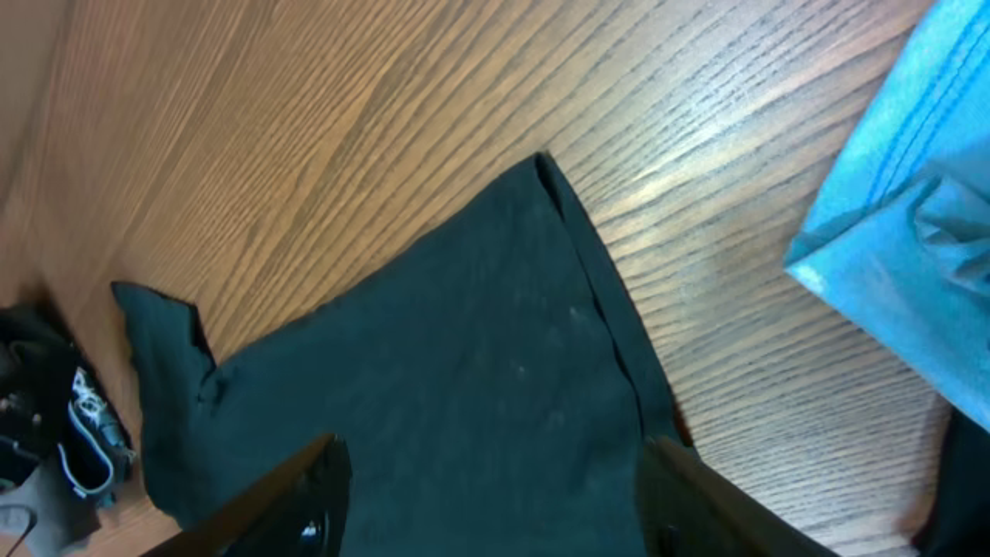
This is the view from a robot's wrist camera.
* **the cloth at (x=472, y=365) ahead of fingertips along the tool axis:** 0.163 meters.
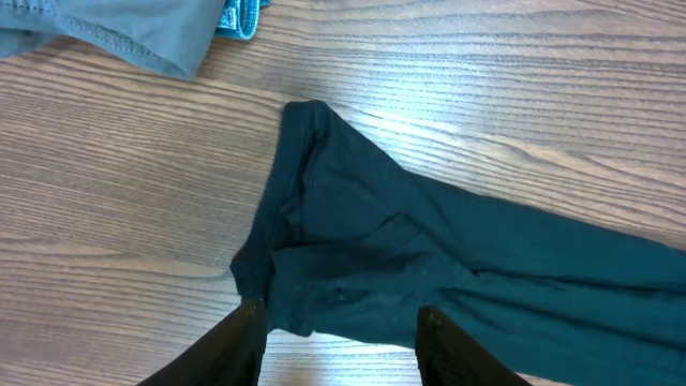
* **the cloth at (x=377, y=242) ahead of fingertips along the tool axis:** 0.186 meters.
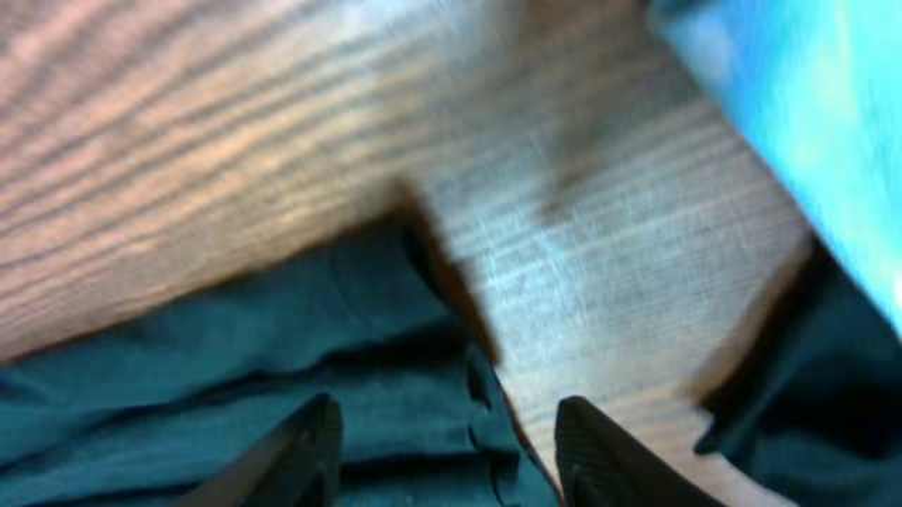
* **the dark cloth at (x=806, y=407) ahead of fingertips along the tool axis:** 0.024 meters.
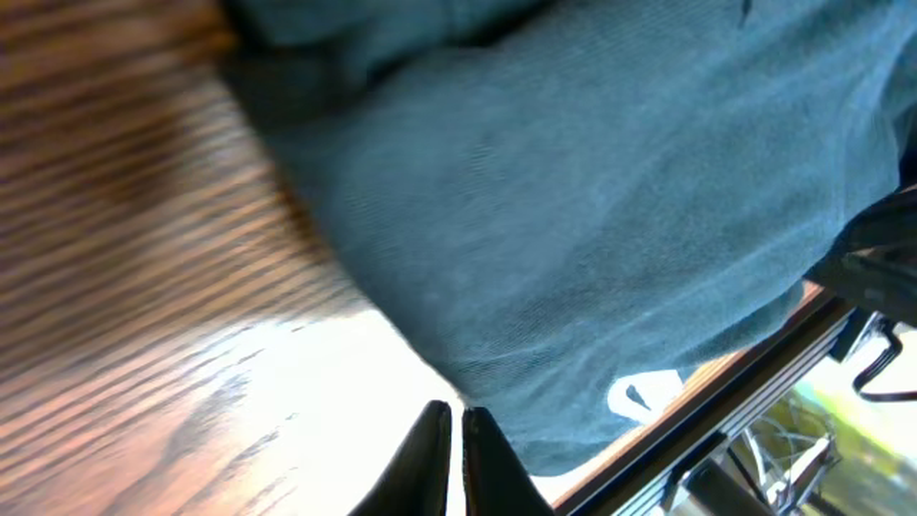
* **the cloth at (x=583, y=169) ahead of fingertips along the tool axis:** 0.023 meters.
